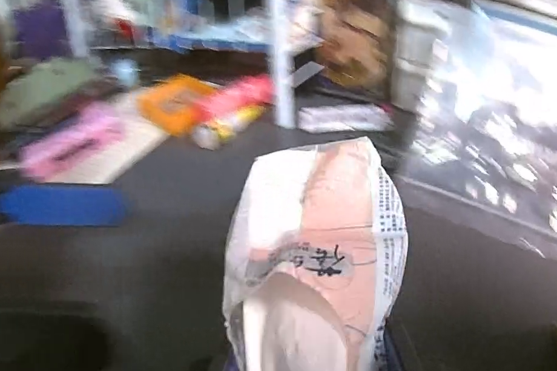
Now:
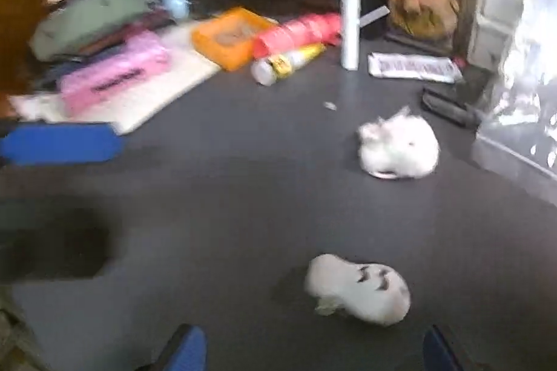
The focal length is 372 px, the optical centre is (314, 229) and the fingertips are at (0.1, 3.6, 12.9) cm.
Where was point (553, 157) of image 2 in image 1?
[476, 187]
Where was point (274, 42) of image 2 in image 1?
[215, 107]
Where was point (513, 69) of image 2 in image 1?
[429, 110]
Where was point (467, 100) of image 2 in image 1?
[393, 145]
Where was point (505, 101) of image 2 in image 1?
[428, 141]
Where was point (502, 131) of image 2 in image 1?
[427, 170]
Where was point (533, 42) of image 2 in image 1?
[447, 82]
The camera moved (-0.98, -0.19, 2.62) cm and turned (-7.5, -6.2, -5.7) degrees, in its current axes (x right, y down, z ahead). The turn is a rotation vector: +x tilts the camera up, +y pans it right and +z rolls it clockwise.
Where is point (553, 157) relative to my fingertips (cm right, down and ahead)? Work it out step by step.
Match in image 1: (476, 187)
Lens distortion: too large to triangulate
Depth by eye ≈ 20.3 cm
Right of the camera ≈ 15.6 cm
Down from the camera ≈ -4.8 cm
Offset = (right, down, depth) - fingertips = (15.6, -4.8, 20.3) - (0.1, 3.6, 12.9) = (15.5, -8.4, 7.4) cm
Between the fingers? no
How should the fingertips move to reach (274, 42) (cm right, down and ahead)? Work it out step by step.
Match in image 1: (215, 107)
Lens distortion: too large to triangulate
Depth by eye ≈ 29.8 cm
Right of the camera ≈ -3.6 cm
Down from the camera ≈ -16.6 cm
Offset = (right, down, depth) - fingertips = (-3.6, -16.6, 29.8) - (0.1, 3.6, 12.9) = (-3.7, -20.2, 16.9) cm
Between the fingers? no
